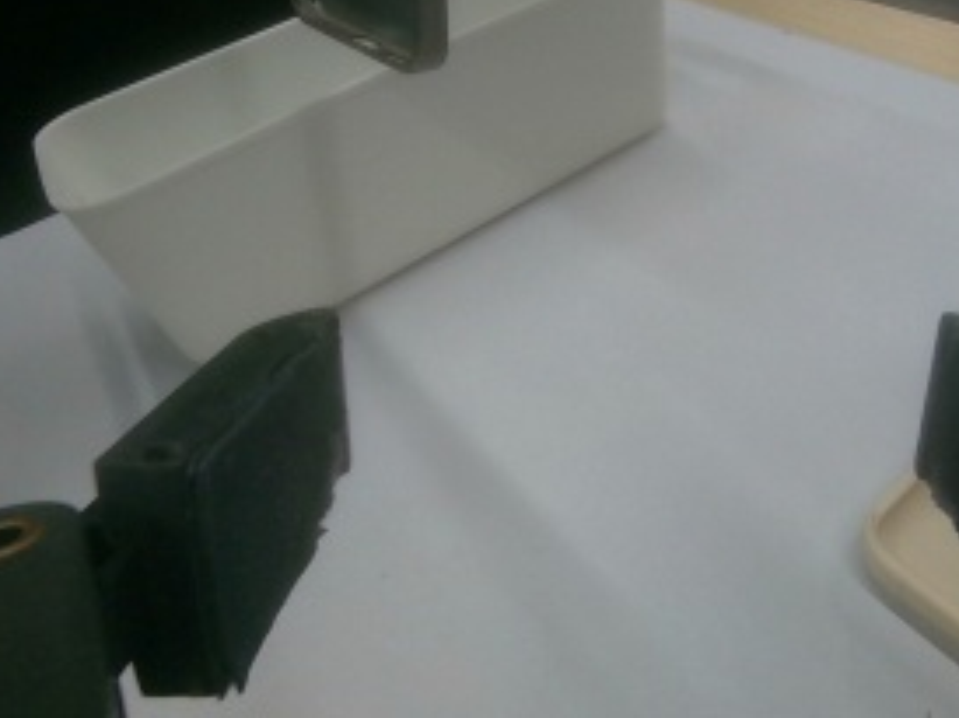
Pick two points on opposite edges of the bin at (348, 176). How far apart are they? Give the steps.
True span ≈ 25.7 cm
Opposite edges: (95, 251), (662, 18)
Span in pixels = √((662 − 95)² + (251 − 18)²) = 613 px
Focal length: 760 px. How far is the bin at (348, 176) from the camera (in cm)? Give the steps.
Depth = focal length × true span / span in pixels = 760 × 25.7 / 613 = 31.9 cm
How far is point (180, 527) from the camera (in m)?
0.064
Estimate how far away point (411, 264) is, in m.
0.352
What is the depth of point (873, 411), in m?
0.252
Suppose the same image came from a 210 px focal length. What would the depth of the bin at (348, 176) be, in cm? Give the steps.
Depth = focal length × true span / span in pixels = 210 × 25.7 / 613 = 8.8 cm
